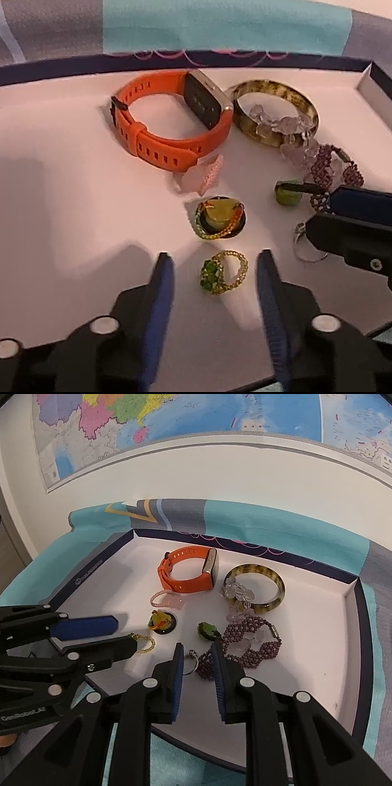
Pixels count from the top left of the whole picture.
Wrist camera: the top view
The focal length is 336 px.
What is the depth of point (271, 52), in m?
0.22
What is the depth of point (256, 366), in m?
0.12
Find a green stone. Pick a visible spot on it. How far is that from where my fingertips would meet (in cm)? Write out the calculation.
Where the fingertips would meet: at (212, 263), depth ≈ 13.1 cm
Green stone: at (223, 273), depth ≈ 14.3 cm
Forward = object depth − fingertip depth = 14.3 − 13.1 = 1.2 cm
Right of the fingertips ≈ 0.5 cm
Down from the fingertips ≈ 0.8 cm
Total distance = √(forward² + right² + down²) = √(1.2² + 0.5² + 0.8²) = 1.5 cm
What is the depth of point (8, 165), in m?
0.16
